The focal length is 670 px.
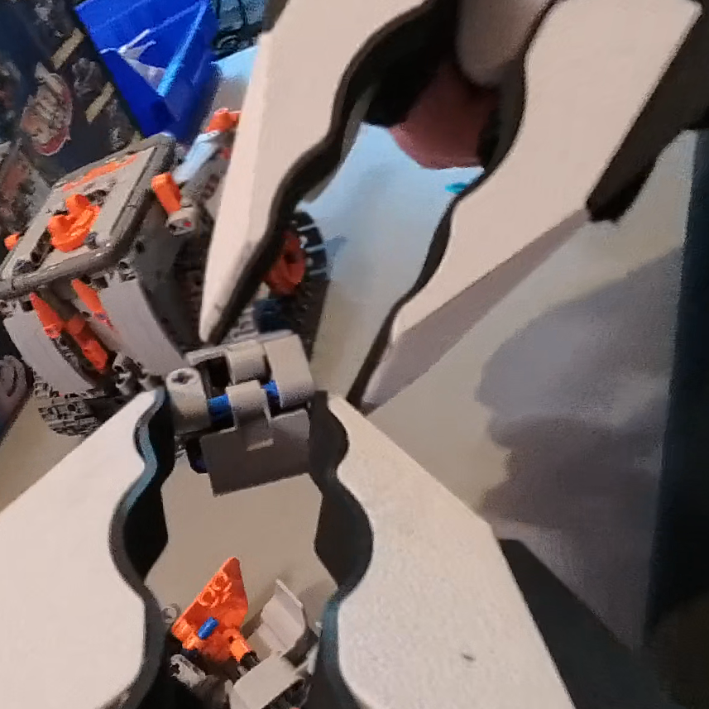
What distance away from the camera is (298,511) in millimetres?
296

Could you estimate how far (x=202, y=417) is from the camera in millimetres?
135

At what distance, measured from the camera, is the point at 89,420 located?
1.186 feet

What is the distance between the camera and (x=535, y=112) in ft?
0.49

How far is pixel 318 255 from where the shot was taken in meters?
0.41

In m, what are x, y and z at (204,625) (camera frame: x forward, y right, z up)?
(0.237, -0.058, -0.104)

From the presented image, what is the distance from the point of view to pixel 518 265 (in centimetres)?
14.9

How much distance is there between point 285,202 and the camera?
15.2cm

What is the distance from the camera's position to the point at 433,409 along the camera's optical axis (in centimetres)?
31.1

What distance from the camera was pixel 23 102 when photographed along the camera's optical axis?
1.538ft
